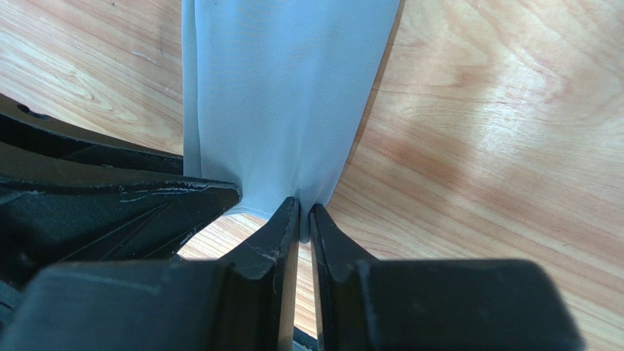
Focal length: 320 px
Looking down the gripper's axis, the fingertips are behind the grey fabric seen at (285, 102) by 0.03m.
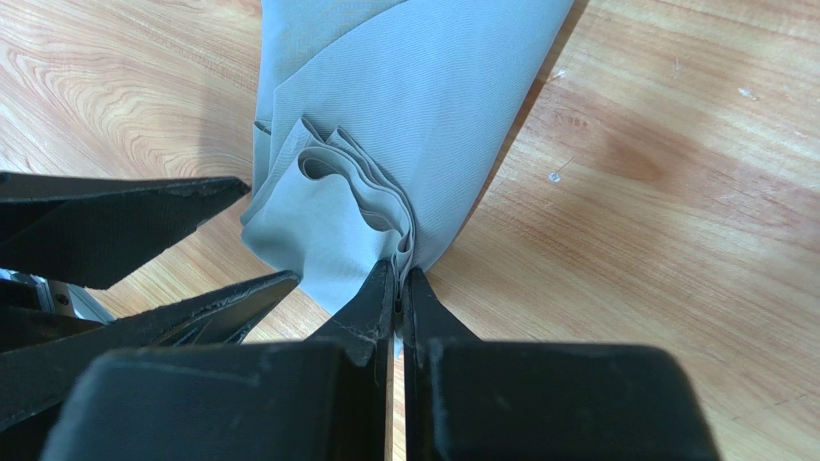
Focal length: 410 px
Looking down the gripper's axis, the fingertips are behind the grey underwear seen at (424, 106) by 0.02m.
